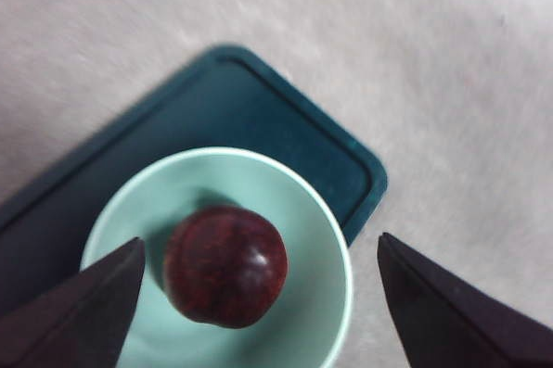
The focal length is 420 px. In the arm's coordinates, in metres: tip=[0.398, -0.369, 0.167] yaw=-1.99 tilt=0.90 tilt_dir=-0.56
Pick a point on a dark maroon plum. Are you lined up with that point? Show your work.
Dark maroon plum: pixel (226, 265)
Where the gripper would land, going straight down: (234, 299)
Error right in the image ≈ -0.004 m
Error up in the image ≈ 0.014 m
Image right, in the arm's axes = (cos(yaw), sin(yaw)) = (cos(-1.99), sin(-1.99)) = (-0.407, -0.913)
Image up, in the arm's axes = (-sin(yaw), cos(yaw)) = (0.913, -0.407)
Move = error right · image right + error up · image up = -0.004 · (-0.407, -0.913) + 0.014 · (0.913, -0.407) = (0.014, -0.002) m
Goal = tip + move = (0.398, -0.369) + (0.014, -0.002) = (0.412, -0.371) m
Length of the move = √(0.014² + (-0.002)²) = 0.014 m
Lined up (within 0.02 m)? 0.014 < 0.02, so yes
